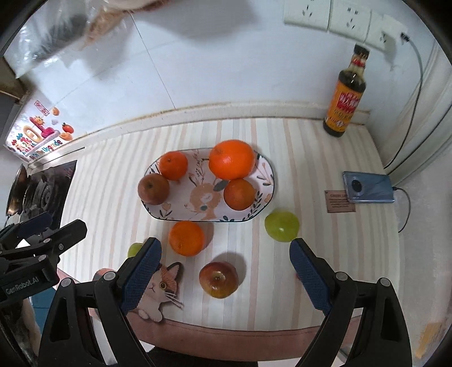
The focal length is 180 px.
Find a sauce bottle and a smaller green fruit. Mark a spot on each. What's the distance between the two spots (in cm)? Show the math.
Sauce bottle: at (350, 87), depth ≈ 23.0 cm
Smaller green fruit: at (281, 224), depth ≈ 27.0 cm
Difference across the image ≈ 30.3 cm
Depth difference = 27.0 − 23.0 = 4.0 cm
Total distance = √(difference across the image² + depth difference²) = √(30.3² + 4.0²) = 30.6 cm
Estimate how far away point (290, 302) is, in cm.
25.4
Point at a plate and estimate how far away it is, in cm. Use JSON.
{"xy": [195, 199], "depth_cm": 35.0}
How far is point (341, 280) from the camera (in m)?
0.06
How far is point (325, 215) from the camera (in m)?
0.30
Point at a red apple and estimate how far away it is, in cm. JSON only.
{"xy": [219, 278], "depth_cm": 24.3}
